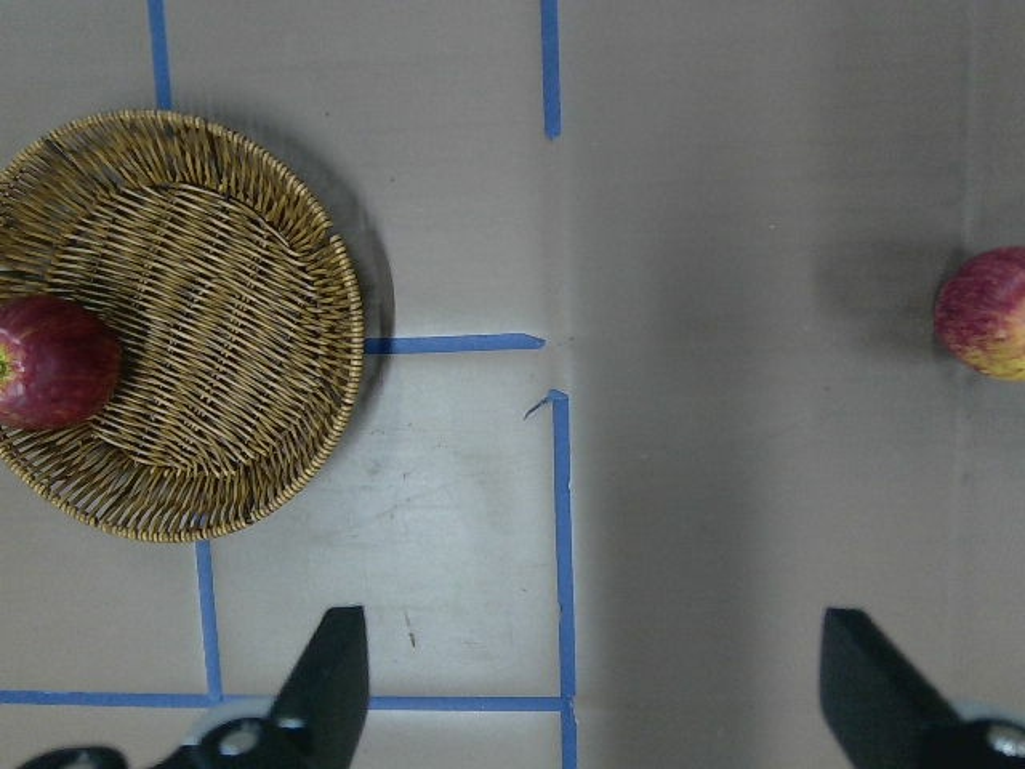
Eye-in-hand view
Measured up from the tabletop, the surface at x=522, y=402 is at 0 cm.
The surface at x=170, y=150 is 2 cm above the tabletop.
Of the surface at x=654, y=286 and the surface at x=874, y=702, the surface at x=654, y=286 is lower.
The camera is 45 cm above the tabletop.
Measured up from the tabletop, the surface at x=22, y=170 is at 3 cm.
